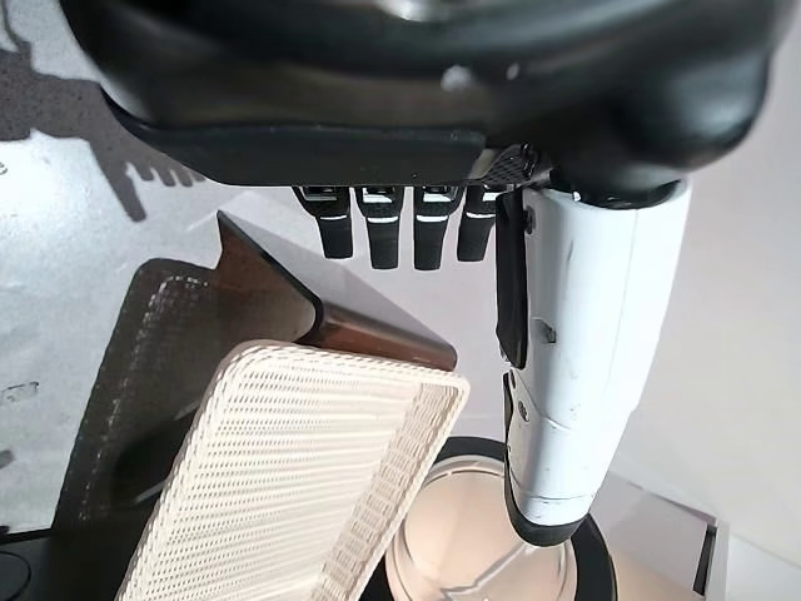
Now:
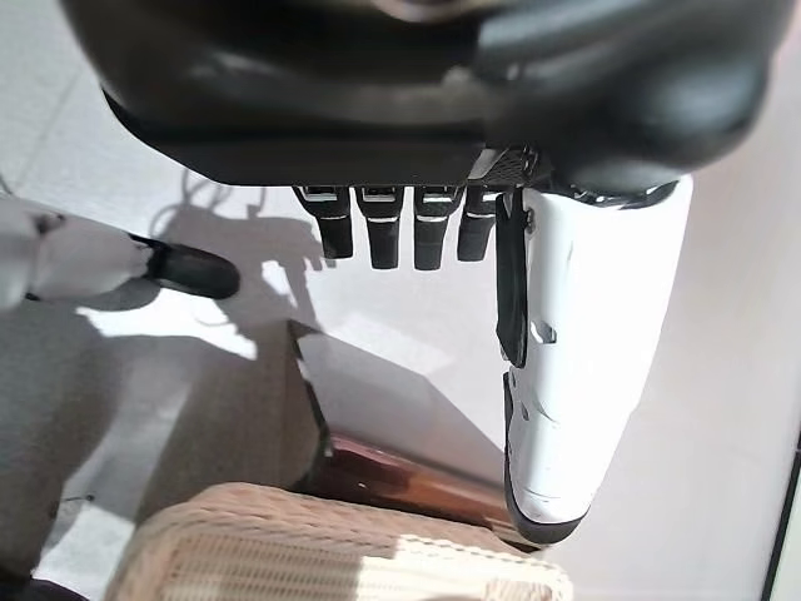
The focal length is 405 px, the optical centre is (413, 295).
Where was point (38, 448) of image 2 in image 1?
out of view
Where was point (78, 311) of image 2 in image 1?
out of view
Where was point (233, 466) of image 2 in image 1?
[177, 344]
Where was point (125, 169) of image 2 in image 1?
out of view
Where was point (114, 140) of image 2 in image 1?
out of view
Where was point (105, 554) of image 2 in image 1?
[63, 432]
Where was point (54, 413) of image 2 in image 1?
out of view
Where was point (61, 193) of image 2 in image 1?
out of view
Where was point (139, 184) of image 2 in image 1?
out of view
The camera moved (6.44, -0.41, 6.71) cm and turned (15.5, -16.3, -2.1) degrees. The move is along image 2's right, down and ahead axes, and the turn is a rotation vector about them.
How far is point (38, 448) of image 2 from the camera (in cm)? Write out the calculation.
Match in image 1: out of view, so can't triangulate
Estimated depth ≈ 42.8 cm
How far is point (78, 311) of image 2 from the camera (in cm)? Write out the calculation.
Match in image 1: out of view, so can't triangulate
Estimated depth ≈ 44.0 cm
